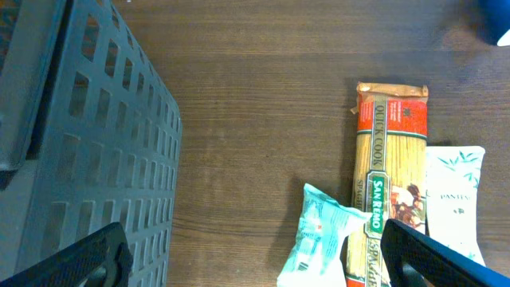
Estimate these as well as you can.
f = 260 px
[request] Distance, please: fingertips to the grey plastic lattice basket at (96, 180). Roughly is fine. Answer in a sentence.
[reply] The gap from the gripper tips to the grey plastic lattice basket at (96, 180) is around 122 millimeters.
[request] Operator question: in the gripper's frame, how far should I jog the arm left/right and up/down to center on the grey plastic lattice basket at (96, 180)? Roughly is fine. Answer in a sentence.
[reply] To line the gripper up with the grey plastic lattice basket at (96, 180) in its own frame, it should move 101 millimeters left and 21 millimeters down.
